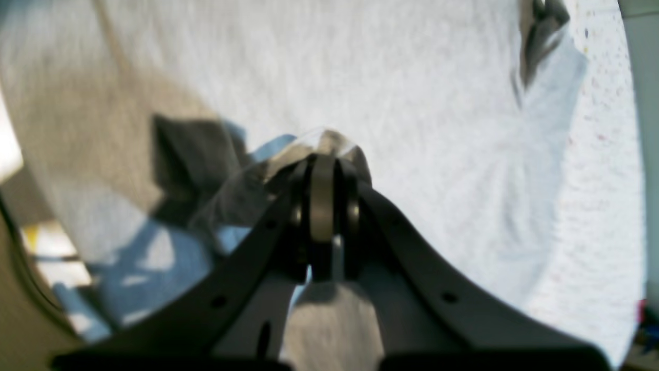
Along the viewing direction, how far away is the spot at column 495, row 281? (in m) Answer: 0.303 m.
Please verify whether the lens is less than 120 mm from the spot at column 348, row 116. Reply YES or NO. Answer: NO.
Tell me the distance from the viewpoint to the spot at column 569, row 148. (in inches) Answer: 14.7 in.
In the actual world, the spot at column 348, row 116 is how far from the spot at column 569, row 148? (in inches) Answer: 13.6 in.
